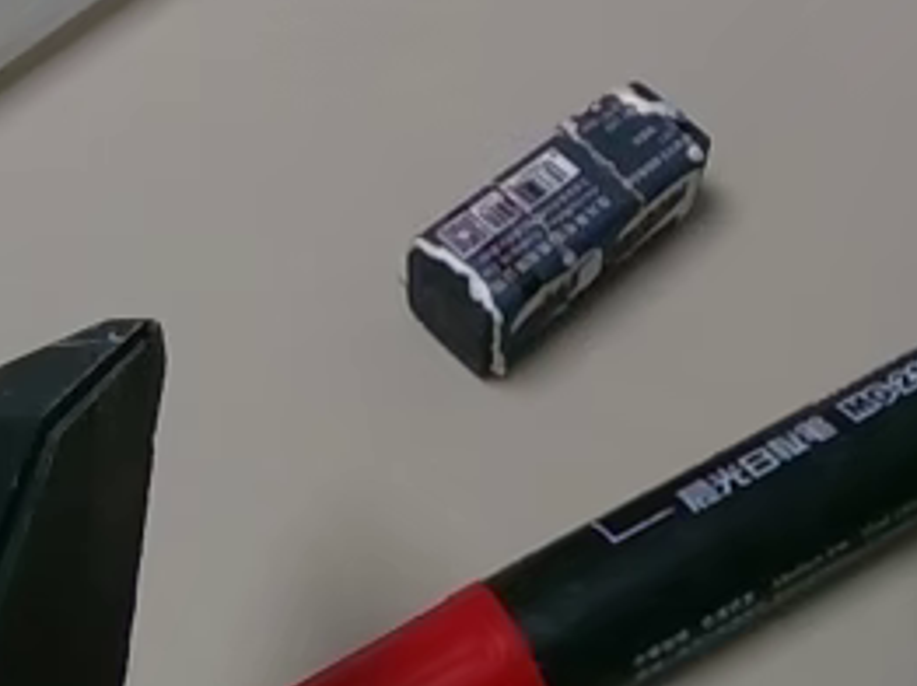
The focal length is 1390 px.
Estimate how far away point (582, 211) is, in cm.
17.1
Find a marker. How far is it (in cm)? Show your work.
Location: (484, 684)
Endpoints: (588, 526), (667, 674)
Size in the image = sqrt((667 - 588)^2 + (674 - 526)^2) = 168 px
Real size ≈ 1.8 cm
Distance from the camera = focal length * real size / size in the image = 1390 * 1.8 / 168 = 14.9 cm
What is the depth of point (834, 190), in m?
0.190
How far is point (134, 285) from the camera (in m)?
0.181
